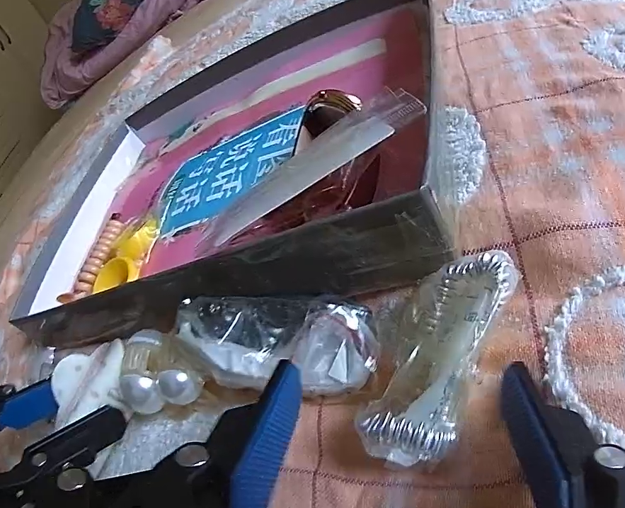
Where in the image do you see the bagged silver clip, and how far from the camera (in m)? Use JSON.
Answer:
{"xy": [441, 358], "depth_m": 0.110}

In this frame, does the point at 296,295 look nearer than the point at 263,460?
No

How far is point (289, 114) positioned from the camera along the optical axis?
10.76 inches

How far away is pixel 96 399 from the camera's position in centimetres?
17.9

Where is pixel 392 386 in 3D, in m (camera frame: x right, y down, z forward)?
(0.021, 0.037, 0.115)

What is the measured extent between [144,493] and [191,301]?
0.102 m

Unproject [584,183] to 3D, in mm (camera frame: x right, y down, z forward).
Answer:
(93, -25, 129)

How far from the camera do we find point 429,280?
0.453 ft

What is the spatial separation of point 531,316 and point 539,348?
0.011 metres

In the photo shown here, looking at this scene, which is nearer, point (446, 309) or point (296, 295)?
point (446, 309)

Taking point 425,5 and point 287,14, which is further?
point 287,14

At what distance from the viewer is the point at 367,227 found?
0.128 meters

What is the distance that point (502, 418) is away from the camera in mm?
106

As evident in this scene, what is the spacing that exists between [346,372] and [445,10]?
0.278 metres

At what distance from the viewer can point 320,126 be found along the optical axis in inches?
8.38

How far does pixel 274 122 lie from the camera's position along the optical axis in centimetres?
27.7

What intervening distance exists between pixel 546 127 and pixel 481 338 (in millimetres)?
102

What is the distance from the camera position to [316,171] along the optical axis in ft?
0.453
